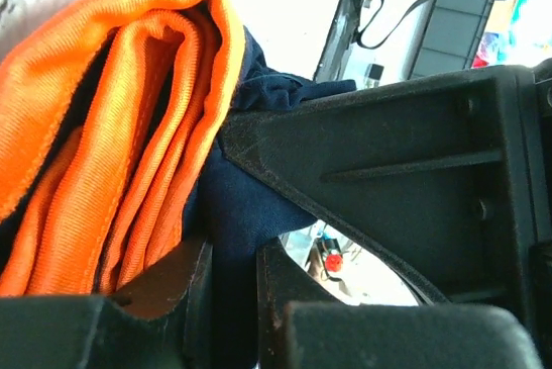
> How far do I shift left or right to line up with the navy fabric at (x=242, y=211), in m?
0.003 m right.
